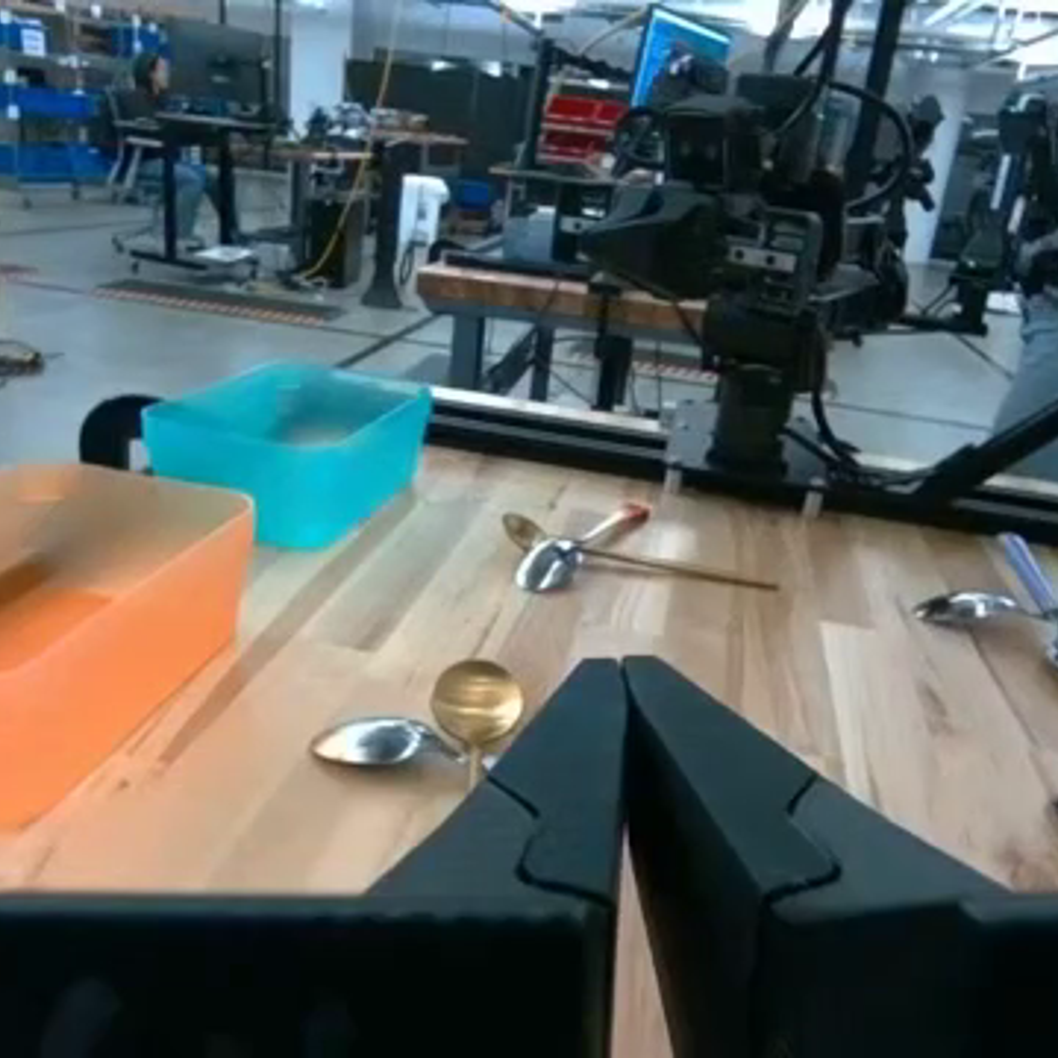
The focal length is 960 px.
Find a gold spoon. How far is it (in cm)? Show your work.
Location: (471, 692)
Edge pixels: (449, 733), (522, 694)
Apparent size = sqrt((522 - 449)^2 + (733 - 694)^2) = 83 px
True size ≈ 3.8 cm
Depth = focal length * true size / apparent size = 960 * 3.8 / 83 = 44.0 cm
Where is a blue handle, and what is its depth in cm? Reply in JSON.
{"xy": [1021, 556], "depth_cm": 60.0}
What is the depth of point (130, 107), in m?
4.685
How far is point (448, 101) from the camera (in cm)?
442.7
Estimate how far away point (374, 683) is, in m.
0.441
